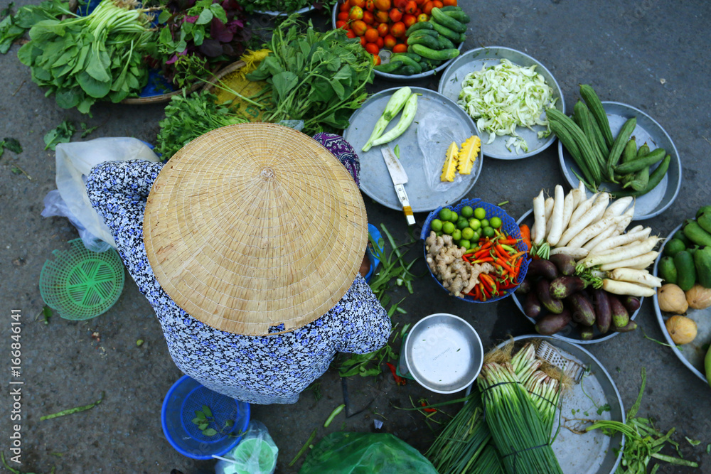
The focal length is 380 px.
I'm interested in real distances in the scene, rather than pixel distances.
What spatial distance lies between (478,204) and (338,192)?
1.61 metres

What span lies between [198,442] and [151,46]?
8.80 ft

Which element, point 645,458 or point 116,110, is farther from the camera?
point 116,110

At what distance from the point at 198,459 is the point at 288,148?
92.9 inches

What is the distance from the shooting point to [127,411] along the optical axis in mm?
2678

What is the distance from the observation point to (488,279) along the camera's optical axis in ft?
8.04

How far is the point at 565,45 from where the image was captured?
3441mm

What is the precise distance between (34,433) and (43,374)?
0.39 metres

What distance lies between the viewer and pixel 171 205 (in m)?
1.22

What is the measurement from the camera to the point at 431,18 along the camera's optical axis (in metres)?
2.99

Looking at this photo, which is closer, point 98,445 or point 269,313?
point 269,313

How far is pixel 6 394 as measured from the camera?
8.72 feet

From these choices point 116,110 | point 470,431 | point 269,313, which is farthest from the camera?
point 116,110

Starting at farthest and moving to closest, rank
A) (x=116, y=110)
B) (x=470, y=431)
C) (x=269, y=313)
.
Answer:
(x=116, y=110) > (x=470, y=431) > (x=269, y=313)

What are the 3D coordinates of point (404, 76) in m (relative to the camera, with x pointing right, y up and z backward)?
(0.39, 1.26, -2.99)

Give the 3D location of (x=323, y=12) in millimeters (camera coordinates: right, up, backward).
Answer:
(-261, 1852, -3131)

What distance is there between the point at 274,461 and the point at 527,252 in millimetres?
2172

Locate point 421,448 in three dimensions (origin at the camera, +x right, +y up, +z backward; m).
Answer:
(0.47, -1.50, -2.69)

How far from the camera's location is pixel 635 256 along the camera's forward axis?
258cm

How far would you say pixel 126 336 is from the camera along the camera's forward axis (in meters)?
2.78

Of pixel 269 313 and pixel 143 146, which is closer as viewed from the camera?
pixel 269 313

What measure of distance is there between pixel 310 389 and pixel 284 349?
4.59 feet

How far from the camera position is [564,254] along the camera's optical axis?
2.51 metres
